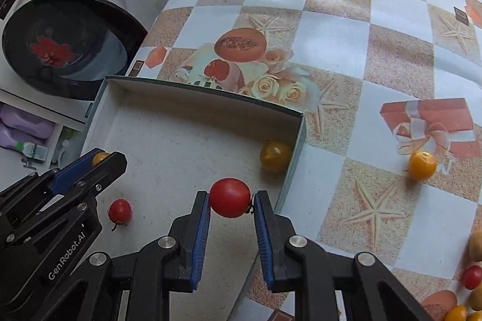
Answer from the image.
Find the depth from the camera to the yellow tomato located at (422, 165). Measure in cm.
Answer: 11.1 cm.
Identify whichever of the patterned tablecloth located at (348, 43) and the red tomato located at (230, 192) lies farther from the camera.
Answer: The patterned tablecloth.
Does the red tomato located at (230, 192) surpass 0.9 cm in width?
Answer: Yep.
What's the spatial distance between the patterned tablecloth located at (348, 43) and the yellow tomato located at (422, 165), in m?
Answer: 0.116 m.
